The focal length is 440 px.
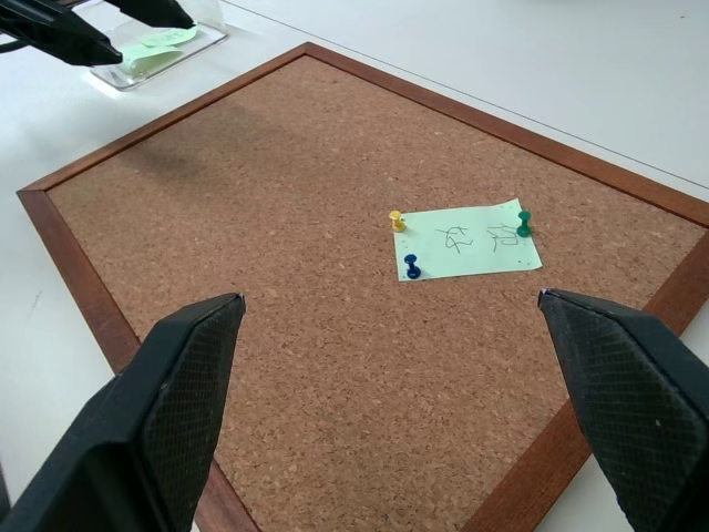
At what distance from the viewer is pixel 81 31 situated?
0.899 feet

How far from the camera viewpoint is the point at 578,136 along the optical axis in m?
0.298

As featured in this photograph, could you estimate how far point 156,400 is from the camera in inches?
2.45

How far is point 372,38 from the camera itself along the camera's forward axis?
0.439m

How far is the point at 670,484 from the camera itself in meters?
0.062

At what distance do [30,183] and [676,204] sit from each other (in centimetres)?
44.4

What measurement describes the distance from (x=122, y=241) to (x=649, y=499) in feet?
0.966

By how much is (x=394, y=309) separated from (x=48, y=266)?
22.4 cm

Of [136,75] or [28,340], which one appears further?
[136,75]

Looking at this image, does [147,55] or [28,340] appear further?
[147,55]

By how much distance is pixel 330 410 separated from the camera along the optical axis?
192 mm

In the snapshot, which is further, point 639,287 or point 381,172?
point 381,172

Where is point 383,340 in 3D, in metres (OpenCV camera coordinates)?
(0.018, 0.036, 0.211)

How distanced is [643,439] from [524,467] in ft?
0.373

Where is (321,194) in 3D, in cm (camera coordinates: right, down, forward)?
(-1.6, -4.6, 28.5)

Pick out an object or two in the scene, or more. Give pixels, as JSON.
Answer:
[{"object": "clear box", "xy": [111, 79]}]

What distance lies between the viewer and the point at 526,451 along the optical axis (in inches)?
6.68

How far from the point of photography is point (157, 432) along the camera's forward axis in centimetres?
6.1
